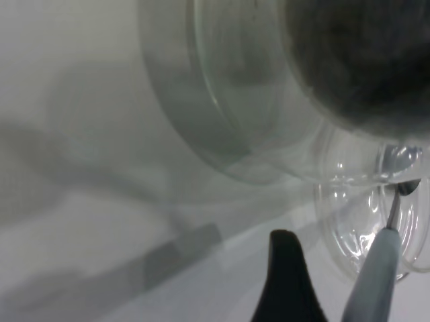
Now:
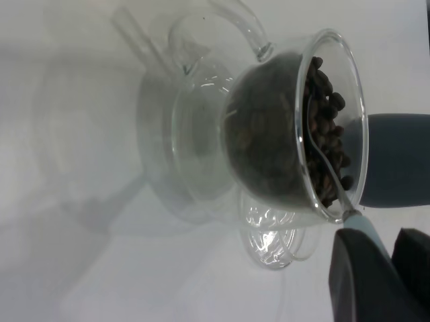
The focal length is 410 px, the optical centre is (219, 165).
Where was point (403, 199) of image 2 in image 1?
out of view
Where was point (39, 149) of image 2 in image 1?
out of view
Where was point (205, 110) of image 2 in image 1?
[259, 11]
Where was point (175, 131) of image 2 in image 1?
[208, 38]
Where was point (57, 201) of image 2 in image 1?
[2, 132]
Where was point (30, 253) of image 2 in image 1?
out of view
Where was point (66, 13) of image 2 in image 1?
out of view
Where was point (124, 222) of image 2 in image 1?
[130, 171]
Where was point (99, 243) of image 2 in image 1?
[86, 202]
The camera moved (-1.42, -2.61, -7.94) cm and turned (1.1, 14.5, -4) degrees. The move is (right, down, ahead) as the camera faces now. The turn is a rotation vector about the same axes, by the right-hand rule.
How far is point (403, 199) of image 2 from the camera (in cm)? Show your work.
Same point in image 1: out of view, so can't triangulate
Estimated depth ~ 37.3 cm
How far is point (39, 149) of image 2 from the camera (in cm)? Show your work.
Same point in image 1: out of view, so can't triangulate
Estimated depth ~ 16.3 cm
